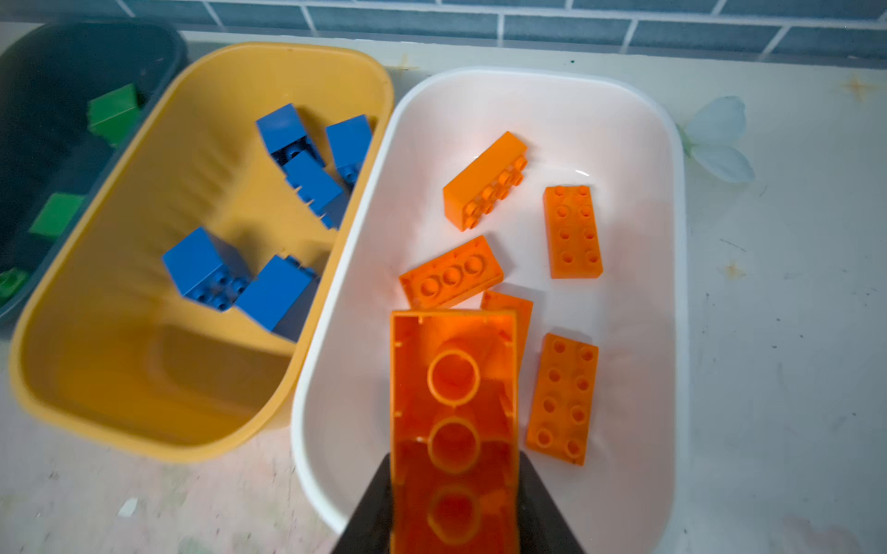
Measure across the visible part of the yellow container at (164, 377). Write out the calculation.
Physical size ≈ 24.7 cm
Edges: (127, 449), (262, 43)
Size in the image = √((262 - 127)² + (449 - 43)²) = 428 px
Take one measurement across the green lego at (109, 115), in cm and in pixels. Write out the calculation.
Physical size ≈ 5.0 cm
Edges: (97, 134), (131, 84)
Size in the image = √((131 - 97)² + (134 - 84)²) = 60 px
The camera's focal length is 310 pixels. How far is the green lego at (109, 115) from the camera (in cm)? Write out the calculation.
Distance = focal length × physical size / size in the image = 310 × 5.0 / 60 = 25.8 cm
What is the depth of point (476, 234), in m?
0.23
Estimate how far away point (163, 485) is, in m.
0.20
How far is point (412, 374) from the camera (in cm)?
8.1
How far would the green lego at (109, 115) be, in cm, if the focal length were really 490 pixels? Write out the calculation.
Distance = focal length × physical size / size in the image = 490 × 5.0 / 60 = 40.8 cm
